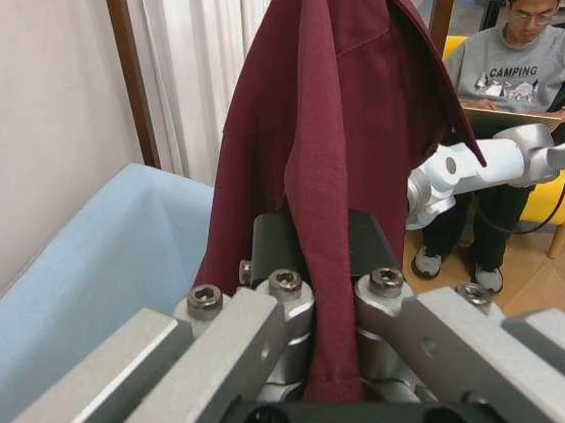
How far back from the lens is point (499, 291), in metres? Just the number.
1.84
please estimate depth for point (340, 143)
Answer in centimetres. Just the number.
15
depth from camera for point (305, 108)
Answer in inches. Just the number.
6
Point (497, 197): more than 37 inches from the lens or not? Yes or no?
Yes.
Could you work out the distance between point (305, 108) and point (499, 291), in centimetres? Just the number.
199
